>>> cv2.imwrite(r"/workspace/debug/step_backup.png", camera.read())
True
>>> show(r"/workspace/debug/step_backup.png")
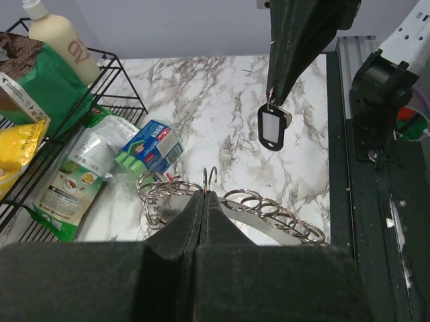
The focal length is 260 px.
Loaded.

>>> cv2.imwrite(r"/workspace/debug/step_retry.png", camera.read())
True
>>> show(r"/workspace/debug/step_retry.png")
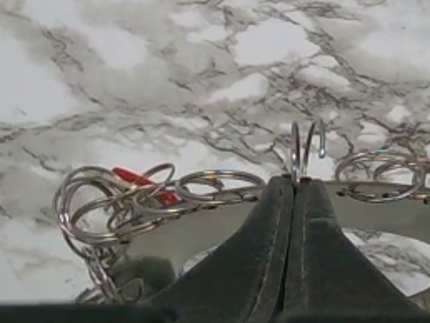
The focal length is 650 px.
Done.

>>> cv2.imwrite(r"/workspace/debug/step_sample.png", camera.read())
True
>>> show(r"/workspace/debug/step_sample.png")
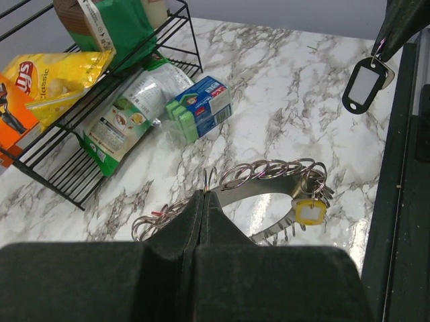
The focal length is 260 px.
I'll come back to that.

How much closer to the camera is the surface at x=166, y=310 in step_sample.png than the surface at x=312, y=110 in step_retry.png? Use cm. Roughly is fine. 37 cm.
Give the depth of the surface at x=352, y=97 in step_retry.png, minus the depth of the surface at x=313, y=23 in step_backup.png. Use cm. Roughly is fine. 25 cm.
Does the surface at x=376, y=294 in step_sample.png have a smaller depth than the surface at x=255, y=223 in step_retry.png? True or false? False.
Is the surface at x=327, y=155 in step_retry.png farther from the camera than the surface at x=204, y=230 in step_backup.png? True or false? True.
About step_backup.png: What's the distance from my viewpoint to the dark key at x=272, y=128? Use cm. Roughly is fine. 20 cm.
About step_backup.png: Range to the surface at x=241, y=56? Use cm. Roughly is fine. 75 cm.
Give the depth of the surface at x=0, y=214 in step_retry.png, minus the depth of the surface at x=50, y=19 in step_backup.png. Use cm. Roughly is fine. -6 cm.
